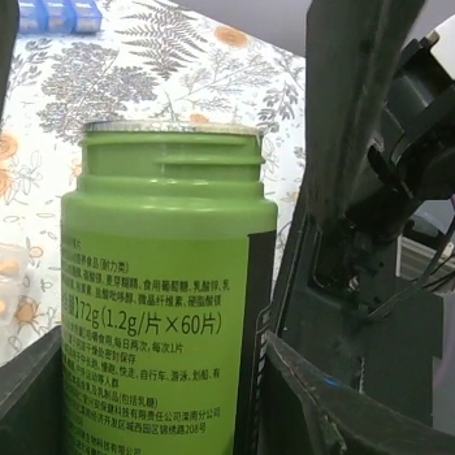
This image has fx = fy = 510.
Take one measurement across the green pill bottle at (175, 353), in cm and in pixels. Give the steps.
True size ~ 4.4 cm
Endpoints: (64, 353), (263, 353)
Size in pixels = 263 - 64 = 199 px
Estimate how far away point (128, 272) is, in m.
0.10
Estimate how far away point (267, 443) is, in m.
0.12
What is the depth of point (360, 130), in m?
0.12
